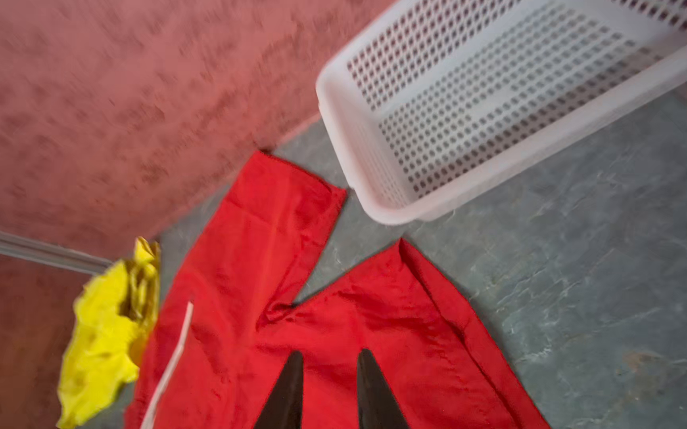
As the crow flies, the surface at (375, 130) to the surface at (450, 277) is 233 millimetres.
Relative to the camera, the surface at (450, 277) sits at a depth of 302 millimetres.
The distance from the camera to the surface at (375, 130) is 421 millimetres.
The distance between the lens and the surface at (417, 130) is 395 millimetres.
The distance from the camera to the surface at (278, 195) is 480 millimetres.
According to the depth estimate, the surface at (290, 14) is 396 millimetres from the camera.
